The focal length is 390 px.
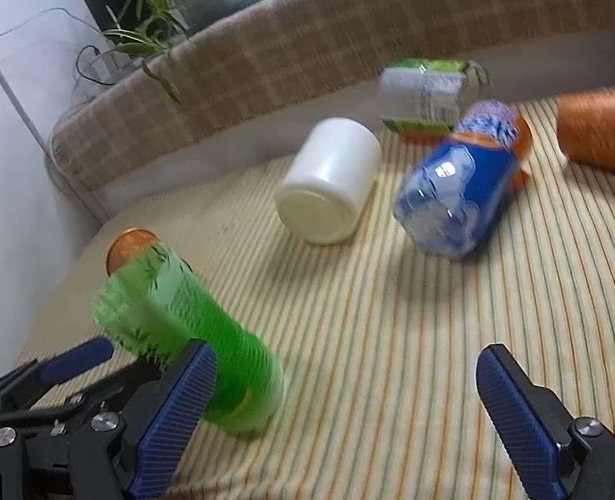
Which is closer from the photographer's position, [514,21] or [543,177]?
[543,177]

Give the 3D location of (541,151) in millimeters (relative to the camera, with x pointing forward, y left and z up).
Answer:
(302, -212, 89)

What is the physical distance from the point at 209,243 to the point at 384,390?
28.0 centimetres

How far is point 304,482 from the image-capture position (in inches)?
7.67

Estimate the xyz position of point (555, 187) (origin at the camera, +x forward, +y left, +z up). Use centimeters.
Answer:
(26.6, -19.9, 4.9)

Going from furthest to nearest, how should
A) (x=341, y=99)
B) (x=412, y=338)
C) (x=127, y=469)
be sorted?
(x=341, y=99) > (x=412, y=338) > (x=127, y=469)

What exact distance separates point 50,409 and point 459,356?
21.8cm

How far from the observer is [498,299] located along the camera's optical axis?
22.7cm

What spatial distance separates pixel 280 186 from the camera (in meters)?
0.31

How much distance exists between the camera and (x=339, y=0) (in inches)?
14.36

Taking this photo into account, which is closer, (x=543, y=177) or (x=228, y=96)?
(x=543, y=177)

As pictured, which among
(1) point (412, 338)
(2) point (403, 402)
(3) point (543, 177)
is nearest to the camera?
(2) point (403, 402)

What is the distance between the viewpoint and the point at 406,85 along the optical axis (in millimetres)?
345

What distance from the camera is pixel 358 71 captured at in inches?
16.74

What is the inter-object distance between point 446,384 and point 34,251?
2.292 feet

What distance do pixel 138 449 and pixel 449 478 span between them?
16.1 centimetres

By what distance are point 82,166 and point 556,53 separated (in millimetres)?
766

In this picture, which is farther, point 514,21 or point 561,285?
point 514,21

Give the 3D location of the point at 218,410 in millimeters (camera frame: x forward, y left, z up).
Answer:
(213, 53, -94)

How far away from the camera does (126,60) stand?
0.72m

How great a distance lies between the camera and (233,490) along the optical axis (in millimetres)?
205

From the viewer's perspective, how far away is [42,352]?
0.44m

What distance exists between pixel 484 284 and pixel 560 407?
0.18 meters
